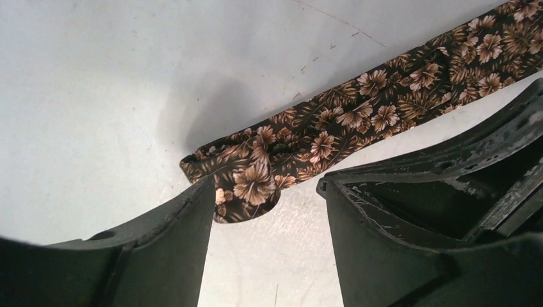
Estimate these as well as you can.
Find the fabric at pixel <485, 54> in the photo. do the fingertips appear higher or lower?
In the photo, the fingertips appear lower than the fabric at pixel <485, 54>.

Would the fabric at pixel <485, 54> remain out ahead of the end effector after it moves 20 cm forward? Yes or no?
no

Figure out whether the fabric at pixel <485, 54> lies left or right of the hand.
The fabric at pixel <485, 54>? right.

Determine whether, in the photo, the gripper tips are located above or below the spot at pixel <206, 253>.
The gripper tips appear above the spot at pixel <206, 253> in the photo.

